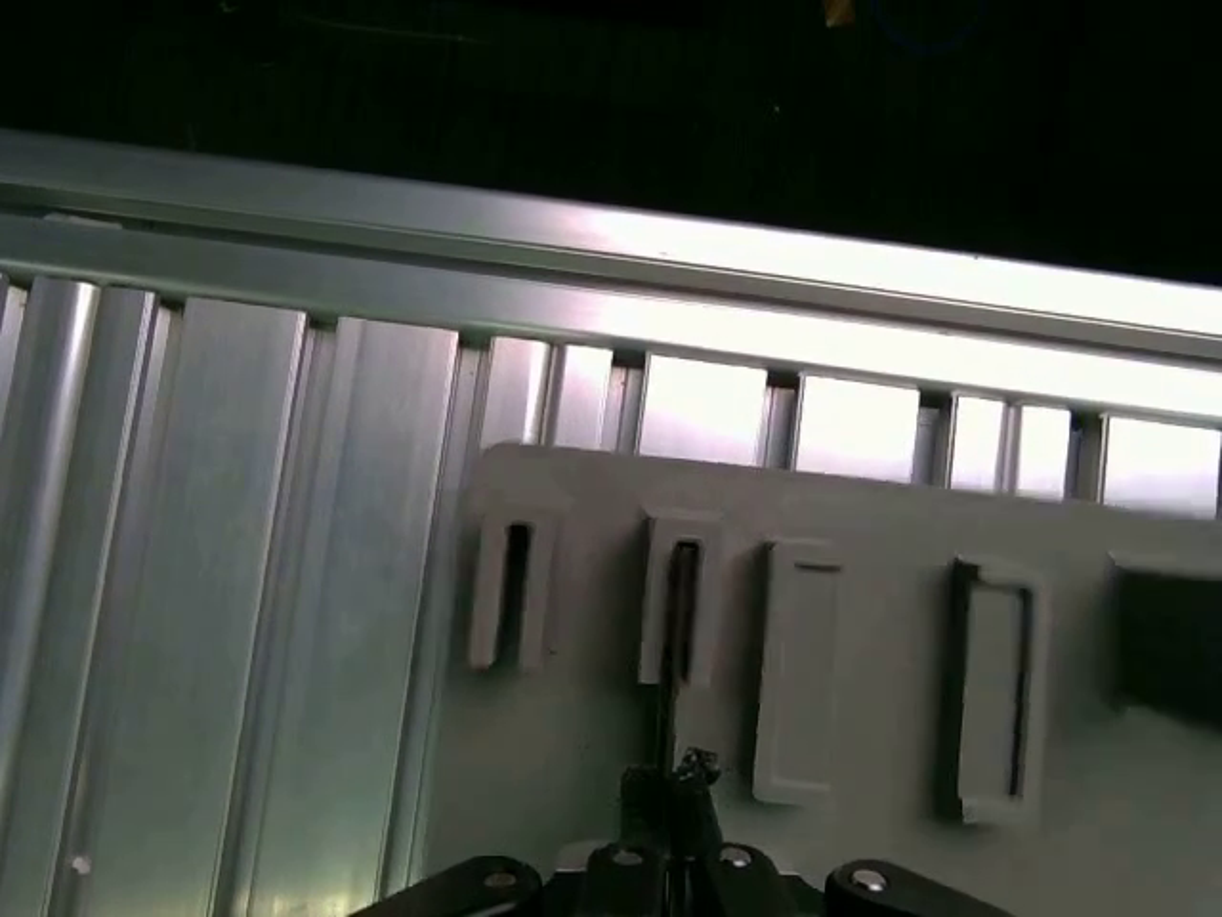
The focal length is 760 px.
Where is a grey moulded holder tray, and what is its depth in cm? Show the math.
Position in the image: (951, 686)
Endpoints: (824, 874), (854, 479)
Span in pixels = sqrt((854 - 824)^2 + (874 - 479)^2) = 396 px
Real span: about 9.6 cm
Depth = focal length * real span / span in pixels = 760 * 9.6 / 396 = 18.4 cm
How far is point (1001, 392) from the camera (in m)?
0.196
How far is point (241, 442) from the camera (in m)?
0.190
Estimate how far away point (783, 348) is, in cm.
19.5
